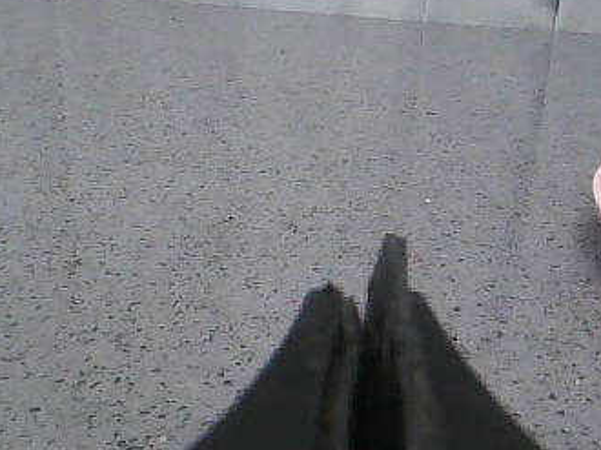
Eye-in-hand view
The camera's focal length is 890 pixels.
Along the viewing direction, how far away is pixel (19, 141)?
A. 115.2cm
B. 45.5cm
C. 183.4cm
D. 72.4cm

B

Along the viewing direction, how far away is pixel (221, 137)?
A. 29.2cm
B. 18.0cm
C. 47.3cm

C

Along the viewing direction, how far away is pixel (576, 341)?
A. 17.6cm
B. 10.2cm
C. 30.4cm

C

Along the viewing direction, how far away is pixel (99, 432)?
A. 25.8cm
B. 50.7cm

A

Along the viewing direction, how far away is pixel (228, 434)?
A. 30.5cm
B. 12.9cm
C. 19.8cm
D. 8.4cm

D

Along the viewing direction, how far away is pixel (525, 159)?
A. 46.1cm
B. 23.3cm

A

